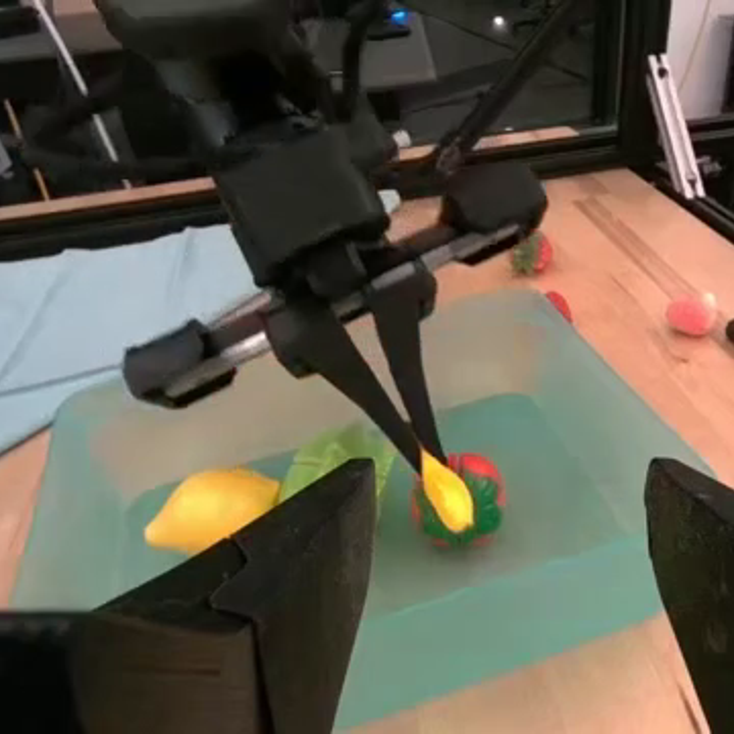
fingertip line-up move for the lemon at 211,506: 12.0 cm left and 10.2 cm down
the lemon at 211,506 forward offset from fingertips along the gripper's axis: 16.1 cm
